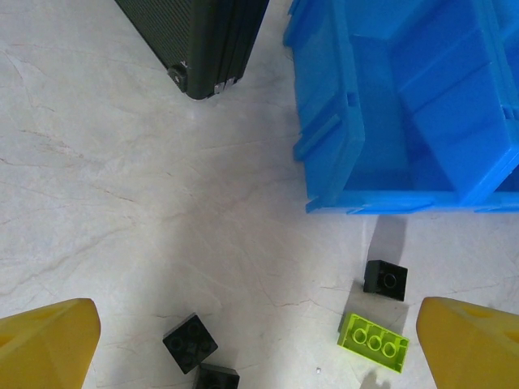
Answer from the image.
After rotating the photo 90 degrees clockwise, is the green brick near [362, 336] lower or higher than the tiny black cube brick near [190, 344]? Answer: lower
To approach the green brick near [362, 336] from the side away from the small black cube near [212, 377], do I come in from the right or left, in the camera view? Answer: right
